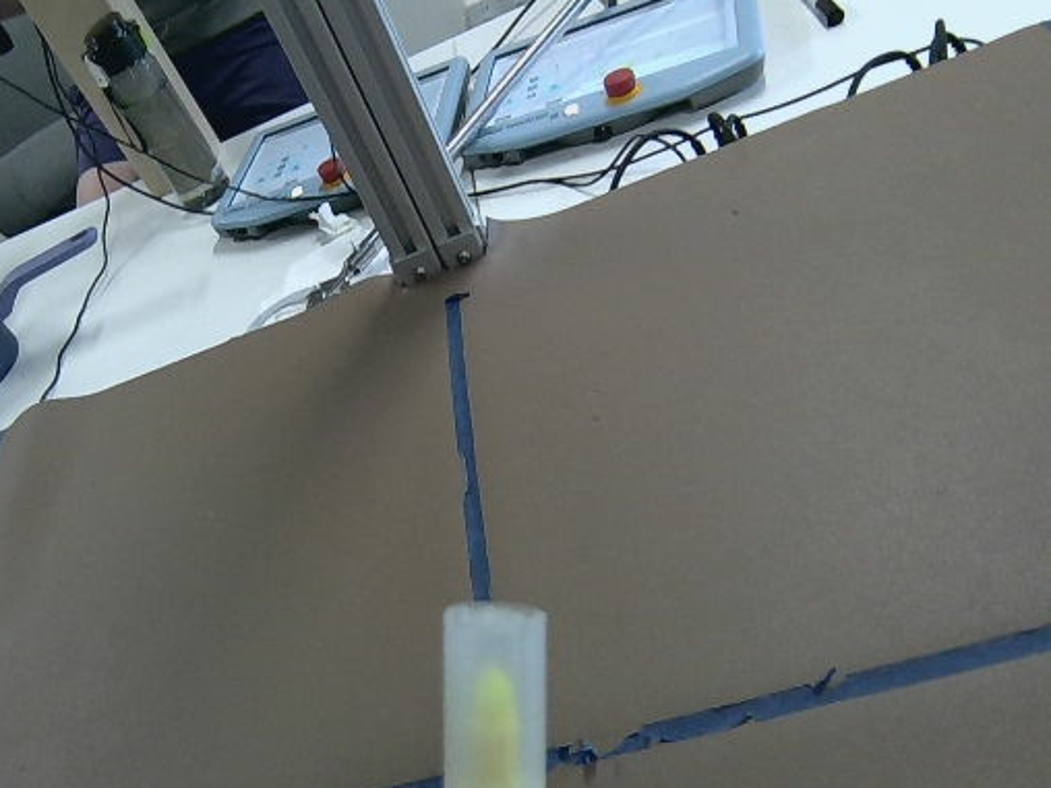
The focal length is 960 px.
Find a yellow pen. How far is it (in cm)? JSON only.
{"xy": [495, 662], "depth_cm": 13.1}
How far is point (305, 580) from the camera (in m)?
0.523
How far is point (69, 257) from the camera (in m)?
1.226
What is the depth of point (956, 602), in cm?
36.6
